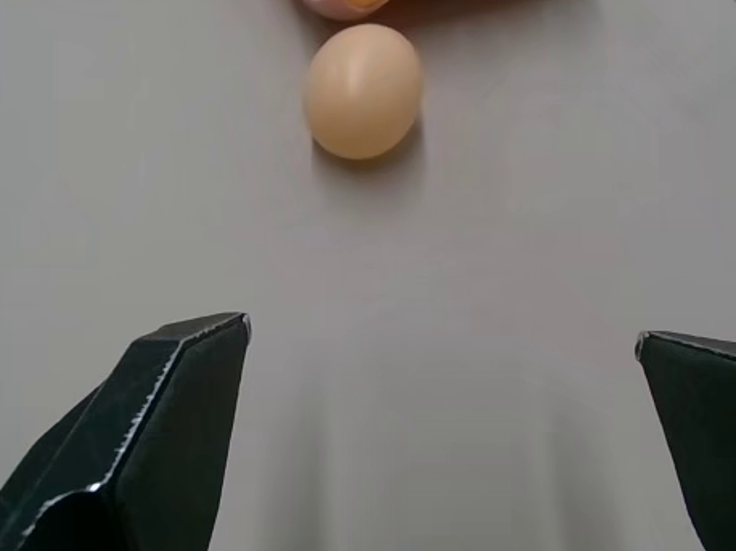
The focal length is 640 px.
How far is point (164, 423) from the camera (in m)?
0.07
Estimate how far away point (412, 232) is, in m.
0.21
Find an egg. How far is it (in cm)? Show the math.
Location: (363, 85)
Endpoints: (362, 24), (362, 158)
Size in pixels = 158 - 24 = 134 px
True size ≈ 4.5 cm
Depth = focal length · true size / size in pixels = 640 · 4.5 / 134 = 21.5 cm
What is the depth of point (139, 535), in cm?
6.0
